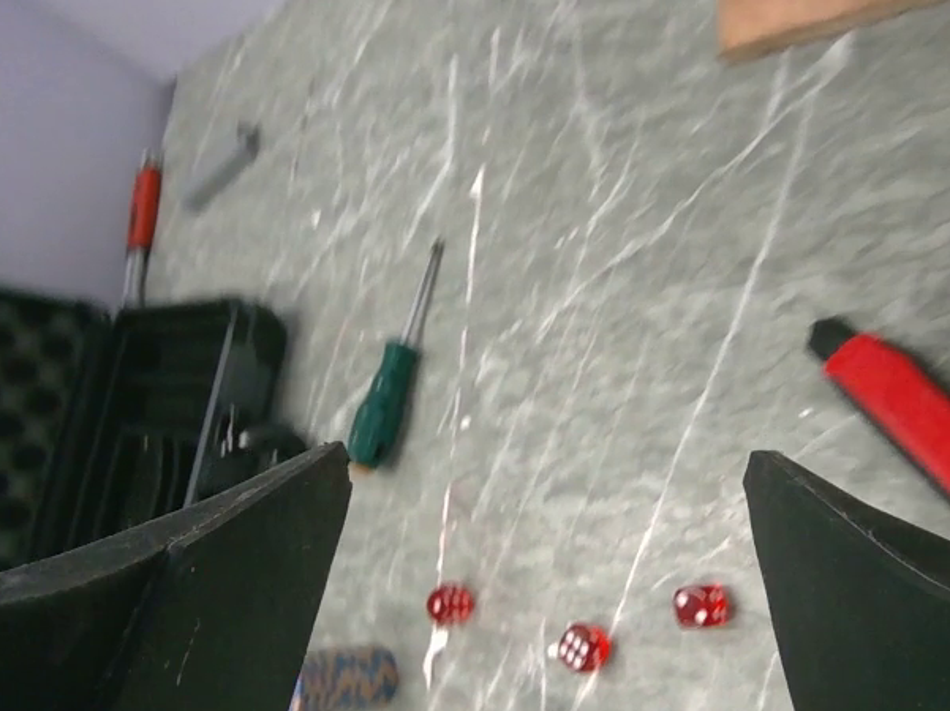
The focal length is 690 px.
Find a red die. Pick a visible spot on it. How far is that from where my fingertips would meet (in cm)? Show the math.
Where the fingertips would meet: at (543, 462), depth ≈ 14.9 cm
Red die: at (699, 599), depth ≈ 29.6 cm
Forward = object depth - fingertip depth = 29.6 - 14.9 = 14.7 cm
Right of the fingertips ≈ 6.2 cm
Down from the fingertips ≈ 7.8 cm
Straight-line distance = √(forward² + right² + down²) = √(14.7² + 6.2² + 7.8²) = 17.8 cm
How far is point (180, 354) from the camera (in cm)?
60.4
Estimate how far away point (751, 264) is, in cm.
33.9
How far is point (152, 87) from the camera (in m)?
0.84
